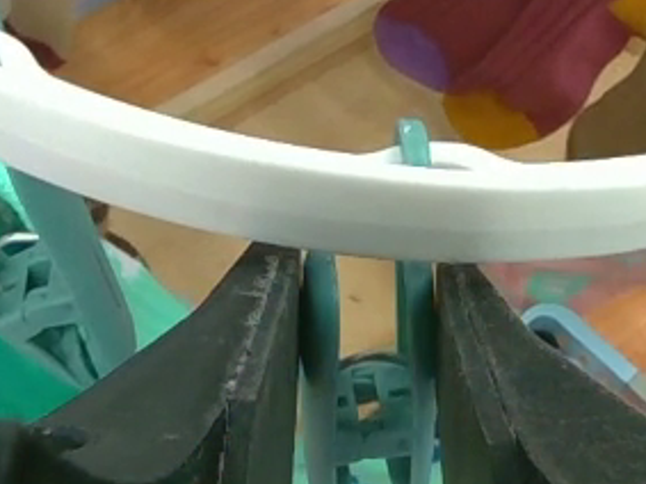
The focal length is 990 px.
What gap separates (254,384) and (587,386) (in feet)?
0.101

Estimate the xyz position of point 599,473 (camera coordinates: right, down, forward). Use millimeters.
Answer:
(19, 16, 68)

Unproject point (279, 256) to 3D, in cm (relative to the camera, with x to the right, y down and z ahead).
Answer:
(-0.6, 0.2, 13.5)

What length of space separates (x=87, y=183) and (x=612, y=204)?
0.227ft

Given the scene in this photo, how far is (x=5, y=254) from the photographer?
0.168 metres

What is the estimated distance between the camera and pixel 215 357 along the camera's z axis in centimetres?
9.8

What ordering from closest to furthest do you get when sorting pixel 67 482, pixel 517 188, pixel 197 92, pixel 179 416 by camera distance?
pixel 67 482
pixel 179 416
pixel 517 188
pixel 197 92

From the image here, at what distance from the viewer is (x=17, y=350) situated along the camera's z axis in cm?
17.7

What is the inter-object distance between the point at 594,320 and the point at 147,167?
0.558m

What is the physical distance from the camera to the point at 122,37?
71.7 centimetres

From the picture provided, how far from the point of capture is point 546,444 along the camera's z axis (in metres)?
0.076

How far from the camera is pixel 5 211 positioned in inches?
6.69

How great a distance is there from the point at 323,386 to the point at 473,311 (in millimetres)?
37

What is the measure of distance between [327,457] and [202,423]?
0.238ft

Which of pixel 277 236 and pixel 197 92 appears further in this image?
pixel 197 92

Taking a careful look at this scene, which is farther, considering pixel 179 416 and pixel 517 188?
pixel 517 188

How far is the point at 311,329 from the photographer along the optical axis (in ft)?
0.453

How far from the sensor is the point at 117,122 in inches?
4.96

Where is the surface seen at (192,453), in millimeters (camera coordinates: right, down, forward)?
(-9, 15, 71)

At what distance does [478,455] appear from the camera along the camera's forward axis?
3.61 inches

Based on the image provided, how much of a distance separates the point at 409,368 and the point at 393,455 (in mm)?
17

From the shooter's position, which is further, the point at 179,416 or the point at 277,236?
the point at 277,236

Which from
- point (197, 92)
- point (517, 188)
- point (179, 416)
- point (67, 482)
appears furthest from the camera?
point (197, 92)
